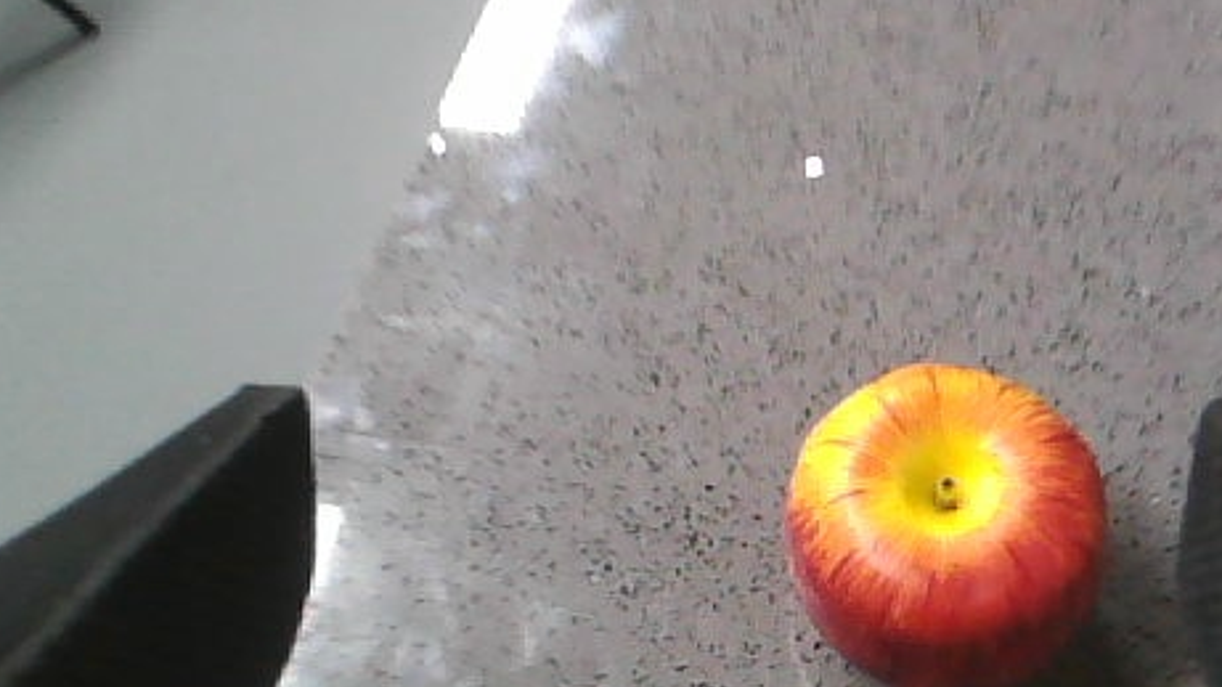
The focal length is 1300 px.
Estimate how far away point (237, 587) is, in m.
0.10
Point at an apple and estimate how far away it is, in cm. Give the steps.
Pixel: (942, 494)
Edge pixels: (789, 501), (1101, 563)
Apparent span = √((1101 − 789)² + (563 − 501)²) = 318 px
Actual span ≈ 7.0 cm
Depth = focal length × actual span ÷ apparent span = 1300 × 7.0 ÷ 318 = 28.6 cm
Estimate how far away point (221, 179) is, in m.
1.54
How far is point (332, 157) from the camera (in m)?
1.56
